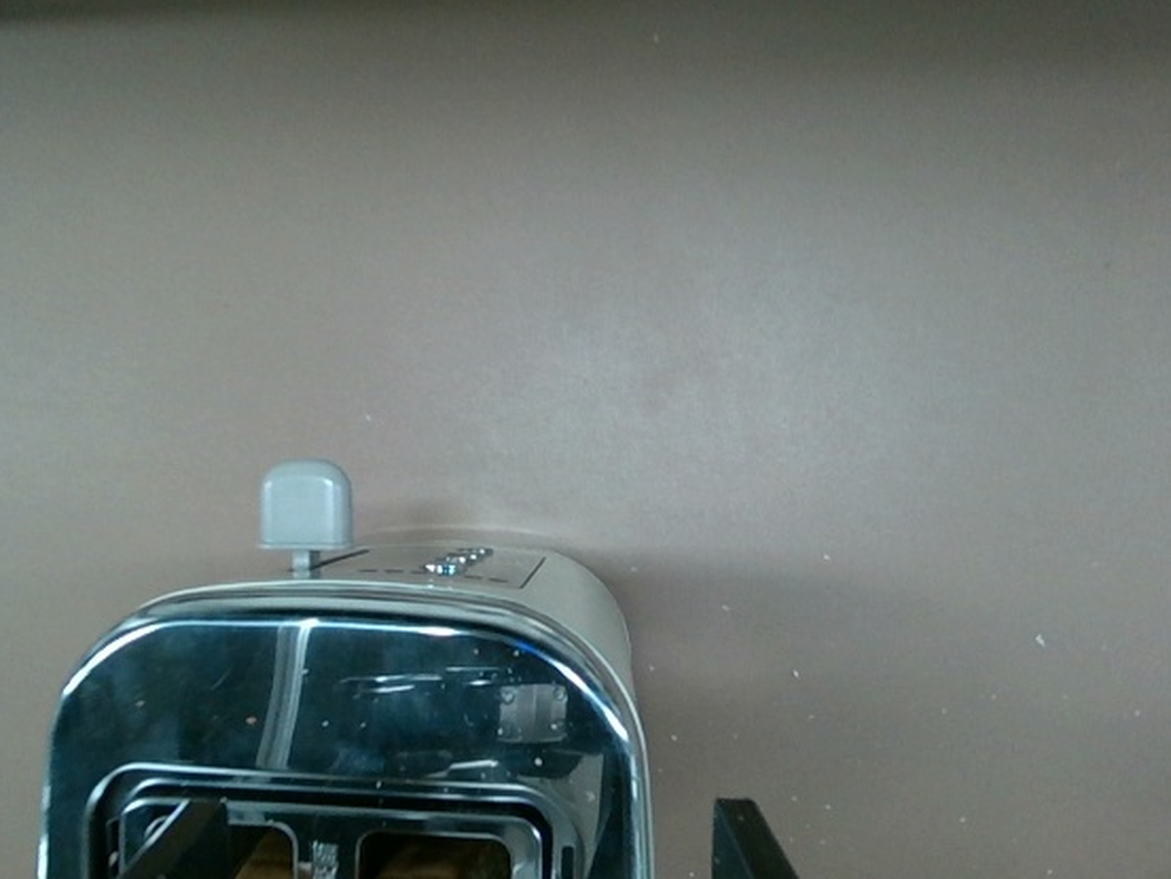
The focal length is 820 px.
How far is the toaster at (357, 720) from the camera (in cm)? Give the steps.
Real size ~ 13.6 cm
Edges: (86, 661), (646, 783)
Apparent size = sqrt((646 - 86)**2 + (783 - 661)**2) = 573 px
Depth = focal length * real size / apparent size = 820 * 13.6 / 573 = 19.5 cm
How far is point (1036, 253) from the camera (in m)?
0.348
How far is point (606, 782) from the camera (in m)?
0.187
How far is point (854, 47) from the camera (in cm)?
35.2
